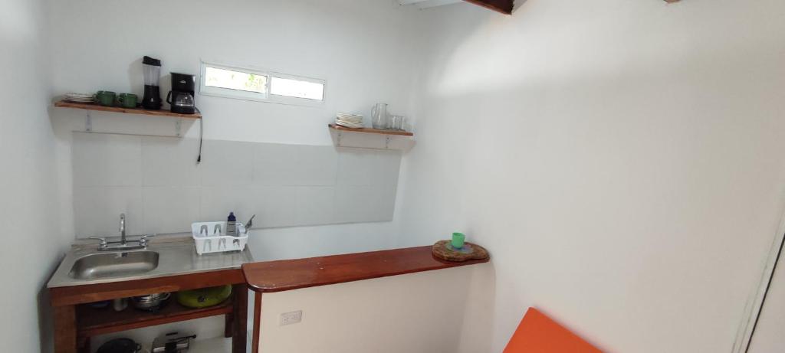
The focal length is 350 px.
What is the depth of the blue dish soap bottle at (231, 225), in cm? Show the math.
Opposite edges: (230, 211), (232, 235)
Physical span ≈ 16.6 cm
Apparent span = √((232 - 230)² + (235 - 211)²) = 24 px
Distance = focal length · physical span / apparent span = 350 · 16.6 / 24 = 242.1 cm
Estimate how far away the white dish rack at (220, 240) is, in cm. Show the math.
Opposite edges: (192, 239), (248, 233)
Physical span ≈ 36.6 cm
Apparent span = √((248 - 192)² + (239 - 233)²) = 56 px
Distance = focal length · physical span / apparent span = 350 · 36.6 / 56 = 228.8 cm
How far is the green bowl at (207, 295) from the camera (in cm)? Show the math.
Opposite edges: (176, 300), (231, 292)
Physical span ≈ 33.9 cm
Apparent span = √((231 - 176)² + (300 - 292)²) = 56 px
Distance = focal length · physical span / apparent span = 350 · 33.9 / 56 = 211.9 cm
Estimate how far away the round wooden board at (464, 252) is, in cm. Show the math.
Opposite edges: (431, 249), (490, 255)
Physical span ≈ 35.2 cm
Apparent span = √((490 - 431)² + (255 - 249)²) = 59 px
Distance = focal length · physical span / apparent span = 350 · 35.2 / 59 = 208.8 cm
